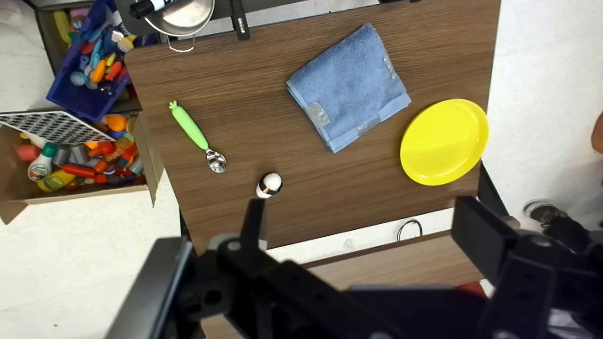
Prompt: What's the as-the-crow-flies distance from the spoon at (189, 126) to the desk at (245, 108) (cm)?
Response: 9.7 cm

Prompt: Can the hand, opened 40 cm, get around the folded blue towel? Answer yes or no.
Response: Yes

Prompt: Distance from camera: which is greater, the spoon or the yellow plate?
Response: The yellow plate

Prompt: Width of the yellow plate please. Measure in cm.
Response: 18.4 cm

